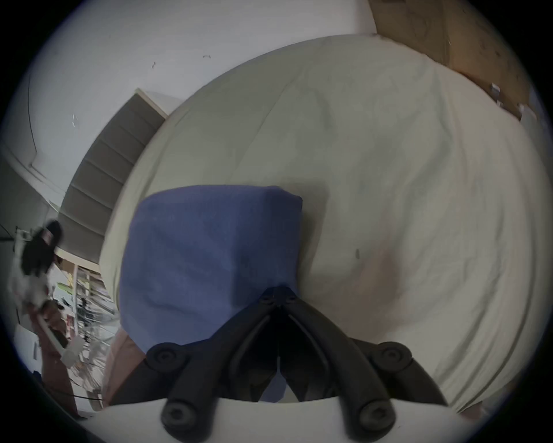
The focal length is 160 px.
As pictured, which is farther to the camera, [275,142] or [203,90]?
[203,90]

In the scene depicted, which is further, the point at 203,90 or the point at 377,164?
the point at 203,90

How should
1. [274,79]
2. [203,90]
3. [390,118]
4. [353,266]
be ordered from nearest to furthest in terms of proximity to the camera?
[353,266], [390,118], [274,79], [203,90]

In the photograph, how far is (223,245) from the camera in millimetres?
101

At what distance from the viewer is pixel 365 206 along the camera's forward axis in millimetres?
96

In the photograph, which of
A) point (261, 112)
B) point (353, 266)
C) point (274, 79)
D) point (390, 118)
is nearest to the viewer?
point (353, 266)

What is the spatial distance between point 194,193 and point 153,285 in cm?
9.0

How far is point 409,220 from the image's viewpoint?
80 millimetres

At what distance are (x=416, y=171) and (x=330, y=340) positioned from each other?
121 mm

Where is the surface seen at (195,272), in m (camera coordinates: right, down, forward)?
(-0.058, 0.036, 0.104)

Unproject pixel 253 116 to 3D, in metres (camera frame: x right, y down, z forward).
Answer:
(-0.031, -0.140, 0.188)

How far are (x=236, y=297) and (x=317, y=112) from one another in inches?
7.26

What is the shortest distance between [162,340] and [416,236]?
0.21m

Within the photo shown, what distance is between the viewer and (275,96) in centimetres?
19.1

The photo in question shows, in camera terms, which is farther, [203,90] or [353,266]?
[203,90]

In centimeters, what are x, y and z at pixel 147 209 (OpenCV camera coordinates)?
(-12.8, -1.2, 12.9)

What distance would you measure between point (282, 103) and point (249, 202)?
0.16 metres

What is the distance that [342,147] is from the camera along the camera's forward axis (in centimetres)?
11.8

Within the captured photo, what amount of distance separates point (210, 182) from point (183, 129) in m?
0.27

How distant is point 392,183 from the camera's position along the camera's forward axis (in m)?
0.09

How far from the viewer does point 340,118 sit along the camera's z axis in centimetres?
13.0

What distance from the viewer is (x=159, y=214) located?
0.12m

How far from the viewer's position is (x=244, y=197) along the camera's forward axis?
0.10 metres
